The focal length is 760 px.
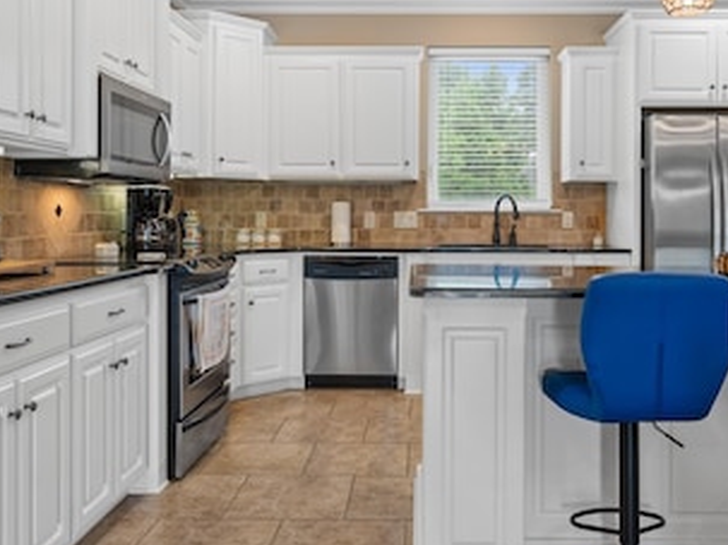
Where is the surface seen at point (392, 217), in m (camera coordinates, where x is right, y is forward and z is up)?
(0.22, 5.63, 0.42)

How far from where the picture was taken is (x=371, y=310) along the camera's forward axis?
5095mm

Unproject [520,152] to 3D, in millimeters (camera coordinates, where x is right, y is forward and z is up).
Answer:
(1165, 5532, 896)

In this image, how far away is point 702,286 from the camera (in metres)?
1.98

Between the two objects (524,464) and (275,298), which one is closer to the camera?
(524,464)

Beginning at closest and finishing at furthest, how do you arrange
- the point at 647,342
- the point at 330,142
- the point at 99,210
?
the point at 647,342, the point at 99,210, the point at 330,142

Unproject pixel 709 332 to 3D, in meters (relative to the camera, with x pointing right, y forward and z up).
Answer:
(0.92, 1.99, -0.16)

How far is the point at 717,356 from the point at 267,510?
1.90 m

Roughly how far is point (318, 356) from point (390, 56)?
212 centimetres

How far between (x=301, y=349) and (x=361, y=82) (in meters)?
1.88

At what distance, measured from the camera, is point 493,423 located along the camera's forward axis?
7.76 feet

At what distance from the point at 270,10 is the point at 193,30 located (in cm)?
95

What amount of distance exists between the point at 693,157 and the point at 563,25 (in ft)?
4.73

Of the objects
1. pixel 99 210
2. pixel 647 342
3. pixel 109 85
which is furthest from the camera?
pixel 99 210

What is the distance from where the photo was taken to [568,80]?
16.8 ft

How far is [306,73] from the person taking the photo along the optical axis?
527 cm

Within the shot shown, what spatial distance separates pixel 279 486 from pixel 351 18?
11.4 feet

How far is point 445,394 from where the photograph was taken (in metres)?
2.37

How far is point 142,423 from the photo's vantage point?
3.31 meters

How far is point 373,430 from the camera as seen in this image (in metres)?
4.20

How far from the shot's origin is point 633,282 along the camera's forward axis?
199 cm

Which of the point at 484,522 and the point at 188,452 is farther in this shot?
the point at 188,452
